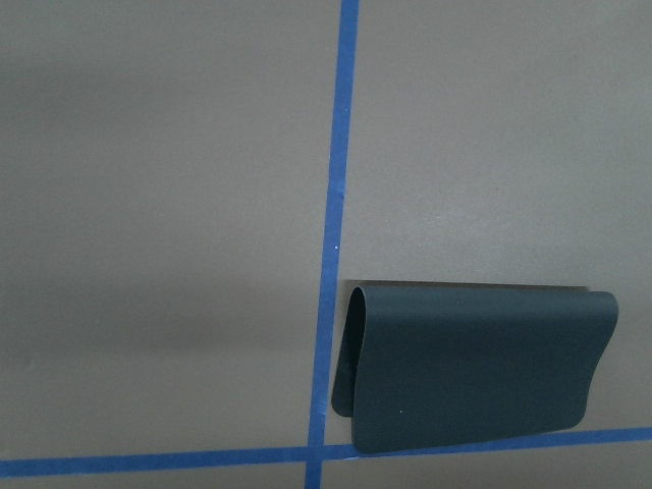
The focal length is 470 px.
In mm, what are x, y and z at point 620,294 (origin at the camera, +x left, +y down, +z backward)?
(-206, 37, -328)

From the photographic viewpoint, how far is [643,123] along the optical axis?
1.032ft

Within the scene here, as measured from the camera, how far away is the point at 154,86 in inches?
9.68

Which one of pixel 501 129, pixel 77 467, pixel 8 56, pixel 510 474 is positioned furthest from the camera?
pixel 510 474

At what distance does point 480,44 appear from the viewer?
11.14 inches

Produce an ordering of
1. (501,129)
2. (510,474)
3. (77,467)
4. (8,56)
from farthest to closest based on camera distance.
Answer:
(510,474) > (501,129) > (77,467) > (8,56)

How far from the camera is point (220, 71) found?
0.828ft

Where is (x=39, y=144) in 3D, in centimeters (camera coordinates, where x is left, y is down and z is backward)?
(14.5, -5.0, -23.7)

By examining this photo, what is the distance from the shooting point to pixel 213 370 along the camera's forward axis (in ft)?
0.89

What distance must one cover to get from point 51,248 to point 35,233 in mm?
10

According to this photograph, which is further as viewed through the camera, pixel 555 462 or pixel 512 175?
pixel 555 462

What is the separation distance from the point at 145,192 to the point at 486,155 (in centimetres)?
20.3

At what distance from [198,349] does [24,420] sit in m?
0.10

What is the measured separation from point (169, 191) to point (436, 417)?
0.696ft

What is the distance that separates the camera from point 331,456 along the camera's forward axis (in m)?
0.29

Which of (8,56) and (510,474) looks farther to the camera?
(510,474)

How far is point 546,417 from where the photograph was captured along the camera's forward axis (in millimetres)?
319

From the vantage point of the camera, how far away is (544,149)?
0.30 metres

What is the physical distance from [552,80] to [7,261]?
1.086ft

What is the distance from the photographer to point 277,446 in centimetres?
28.6

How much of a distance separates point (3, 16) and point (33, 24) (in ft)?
0.04

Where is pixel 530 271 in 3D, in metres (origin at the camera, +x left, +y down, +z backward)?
(-0.134, 0.019, -0.310)

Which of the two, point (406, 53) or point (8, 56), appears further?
point (406, 53)
